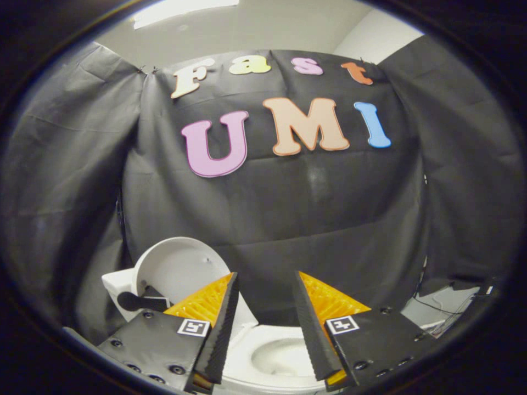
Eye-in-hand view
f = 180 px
Q: What is the depth value of pixel 236,197?
A: 26.9 inches
Q: Is pixel 271,114 out past 13 inches from the camera? Yes or no?
A: yes
Q: Tell me how far into the scene pixel 267,108 sits, measured from the camera.
A: 26.4 inches
Q: please estimate depth for pixel 398,147
A: 27.1 inches
Q: From the camera, how far is pixel 406,138?
A: 27.4 inches
Q: Could you tell me how far apart pixel 391,256 and pixel 398,147 really are?
A: 24.3 inches
Q: How distant is pixel 267,108 from pixel 271,114?
A: 1.5 inches
